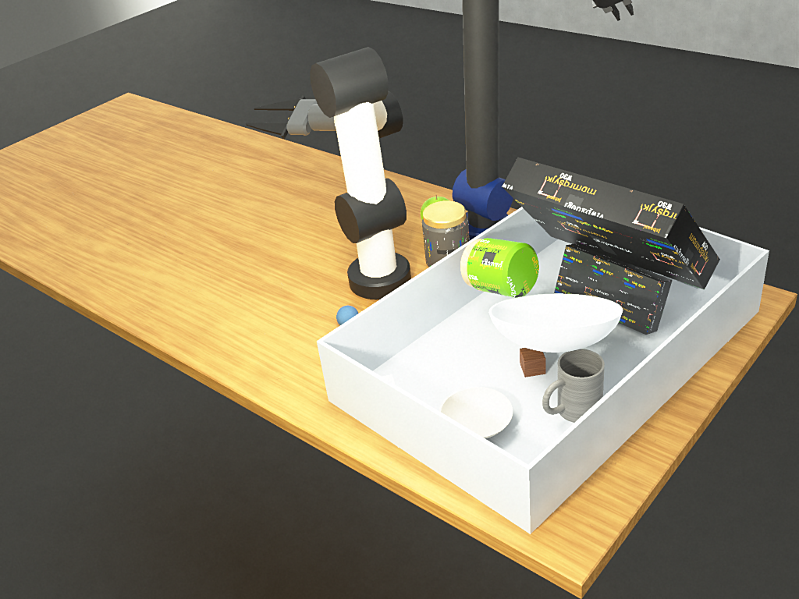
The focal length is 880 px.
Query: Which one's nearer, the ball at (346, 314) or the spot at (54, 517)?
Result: ball at (346, 314)
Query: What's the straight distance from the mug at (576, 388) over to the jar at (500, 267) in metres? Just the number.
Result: 0.23
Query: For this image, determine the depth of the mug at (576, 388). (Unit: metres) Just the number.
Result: 1.24
